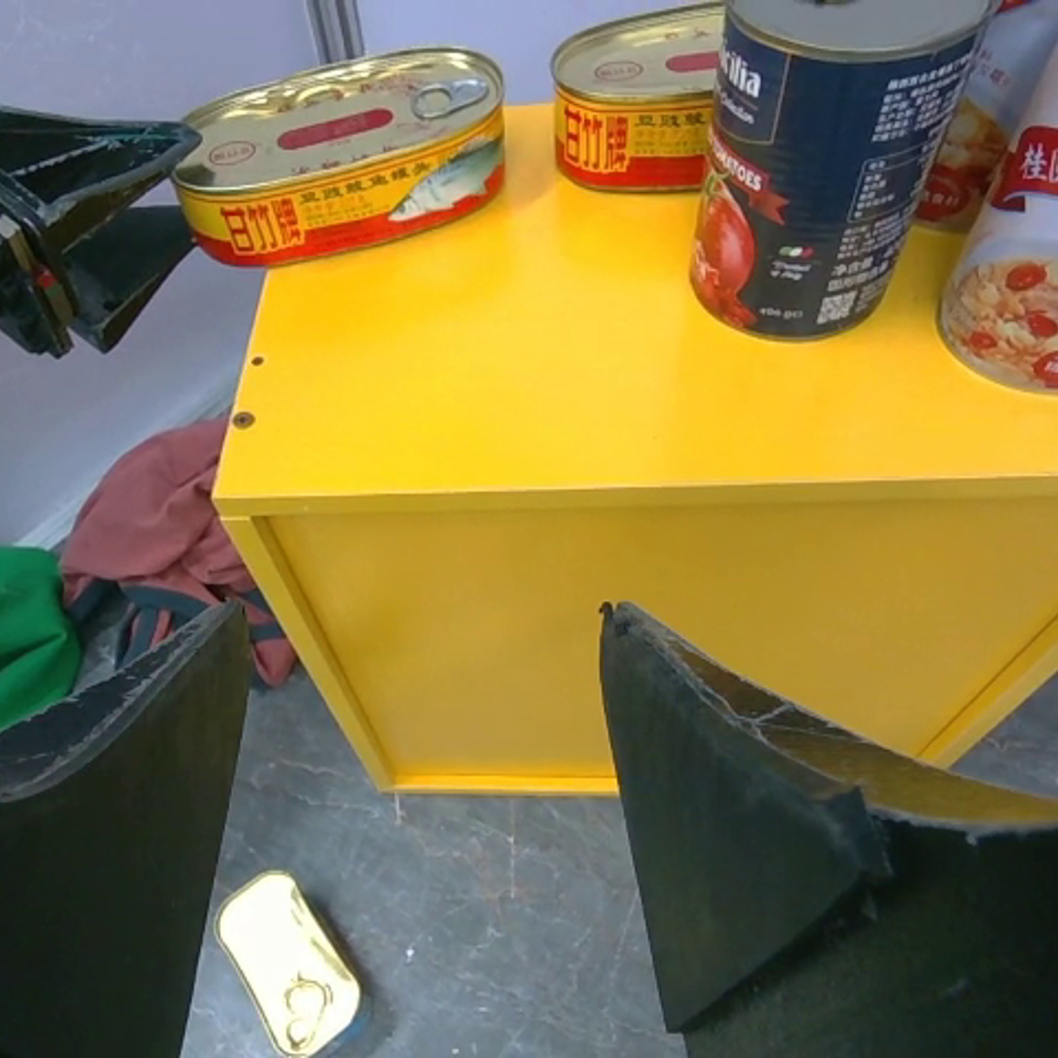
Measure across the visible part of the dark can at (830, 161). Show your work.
Actual size ~ 6.6 cm
Endpoints: (710, 145), (924, 174)
Size in the image = sqrt((924 - 710)**2 + (174 - 145)**2) = 216 px
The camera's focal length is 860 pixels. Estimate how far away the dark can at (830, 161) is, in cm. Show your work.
Depth = focal length * actual size / size in the image = 860 * 6.6 / 216 = 26.3 cm
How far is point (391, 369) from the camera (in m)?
0.334
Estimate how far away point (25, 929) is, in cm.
6.8
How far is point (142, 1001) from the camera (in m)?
0.096
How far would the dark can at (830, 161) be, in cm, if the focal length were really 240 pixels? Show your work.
Depth = focal length * actual size / size in the image = 240 * 6.6 / 216 = 7.3 cm
